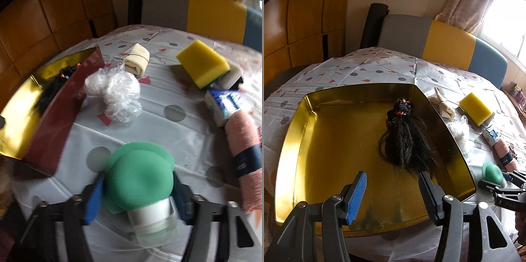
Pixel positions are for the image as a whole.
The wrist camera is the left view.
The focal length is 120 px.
Ranking the tablecloth seen at 178,129 and the green squeeze bottle seen at 139,179 by distance from the camera, which comes out farther?
tablecloth
The tablecloth seen at 178,129 from point 49,72, distance (millimetres)? Digits only.
391
Tell me which of point 218,195 and point 69,117 is more distant from the lens.
point 69,117
Depth reading at point 164,172 (millimetres)? Digits only.
86
